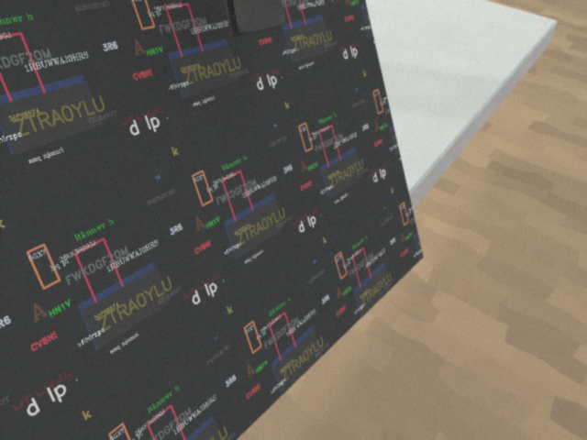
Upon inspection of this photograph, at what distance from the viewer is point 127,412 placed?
16.9cm

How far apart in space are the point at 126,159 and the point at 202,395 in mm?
83

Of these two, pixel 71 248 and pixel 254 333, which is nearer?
pixel 71 248

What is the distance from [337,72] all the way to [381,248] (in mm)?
86

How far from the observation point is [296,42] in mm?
228

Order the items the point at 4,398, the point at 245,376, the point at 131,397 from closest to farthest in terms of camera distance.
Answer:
the point at 4,398 < the point at 131,397 < the point at 245,376

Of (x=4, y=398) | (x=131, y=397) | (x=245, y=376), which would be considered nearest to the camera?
(x=4, y=398)

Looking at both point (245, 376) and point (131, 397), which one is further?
point (245, 376)

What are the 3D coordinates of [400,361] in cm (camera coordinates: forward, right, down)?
(102.4, 19.4, 25.8)

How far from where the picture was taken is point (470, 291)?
1.136 meters

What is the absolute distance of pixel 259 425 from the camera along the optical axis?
36.88 inches

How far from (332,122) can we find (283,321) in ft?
0.289

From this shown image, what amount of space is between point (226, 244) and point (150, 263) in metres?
0.031

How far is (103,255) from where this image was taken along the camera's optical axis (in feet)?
0.536

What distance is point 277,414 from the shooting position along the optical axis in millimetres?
950

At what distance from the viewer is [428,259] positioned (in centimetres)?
119.4

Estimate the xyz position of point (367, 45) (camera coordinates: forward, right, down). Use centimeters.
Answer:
(26.5, 3.5, -8.2)

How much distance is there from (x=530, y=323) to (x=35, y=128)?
109.7 cm

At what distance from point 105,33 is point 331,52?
0.357 feet

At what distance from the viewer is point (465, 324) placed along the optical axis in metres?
1.082

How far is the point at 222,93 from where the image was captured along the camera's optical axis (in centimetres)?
19.8

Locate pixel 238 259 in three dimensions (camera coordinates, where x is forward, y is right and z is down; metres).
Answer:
(0.203, -0.020, 0.014)

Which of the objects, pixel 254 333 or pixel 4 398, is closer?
pixel 4 398
